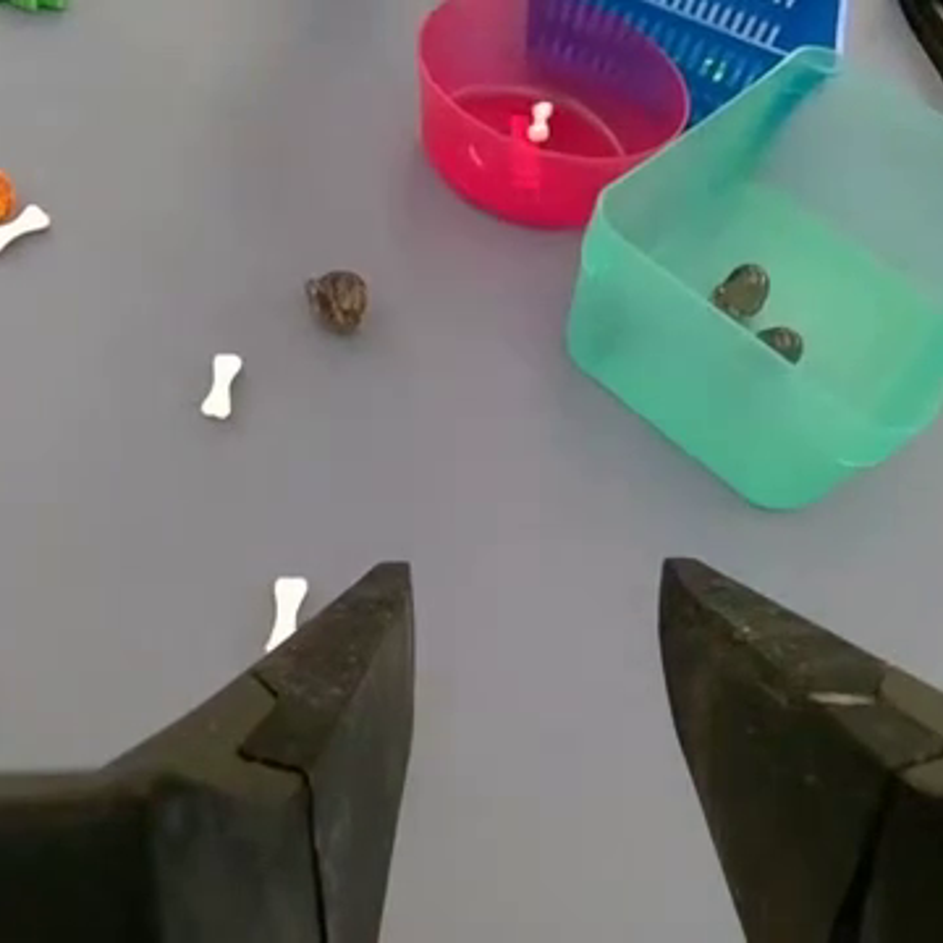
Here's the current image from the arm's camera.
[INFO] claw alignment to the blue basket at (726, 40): 11.1cm to the right, 10.3cm up
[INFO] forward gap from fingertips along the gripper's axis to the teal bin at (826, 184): 32.1cm
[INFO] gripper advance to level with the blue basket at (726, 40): 32.5cm
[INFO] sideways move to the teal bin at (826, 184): 16.3cm to the right
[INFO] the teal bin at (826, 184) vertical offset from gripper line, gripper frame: 4.1cm up
